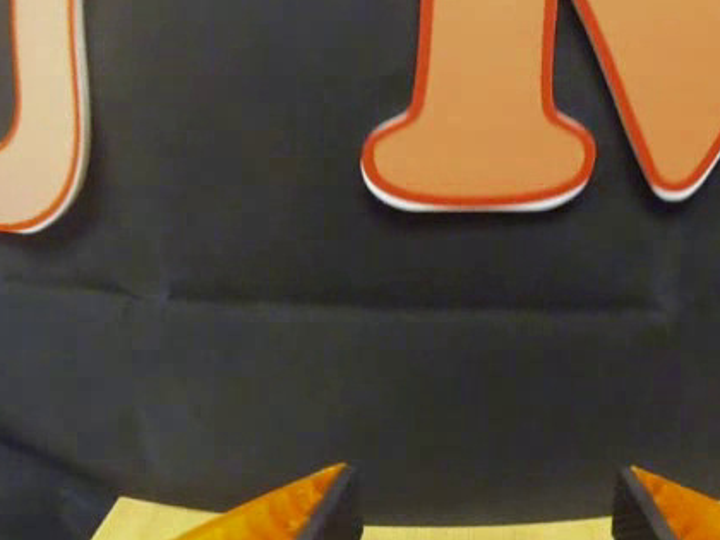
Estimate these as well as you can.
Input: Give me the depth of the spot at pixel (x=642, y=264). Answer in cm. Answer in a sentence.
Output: I'd say 27.4 cm.
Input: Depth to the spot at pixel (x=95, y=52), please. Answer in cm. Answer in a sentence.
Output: The depth is 25.6 cm.
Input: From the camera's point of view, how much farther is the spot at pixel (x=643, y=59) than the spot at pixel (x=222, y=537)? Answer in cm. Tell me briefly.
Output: 9.6 cm behind.
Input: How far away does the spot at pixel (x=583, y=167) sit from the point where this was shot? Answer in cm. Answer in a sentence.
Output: I'd estimate 24.2 cm.
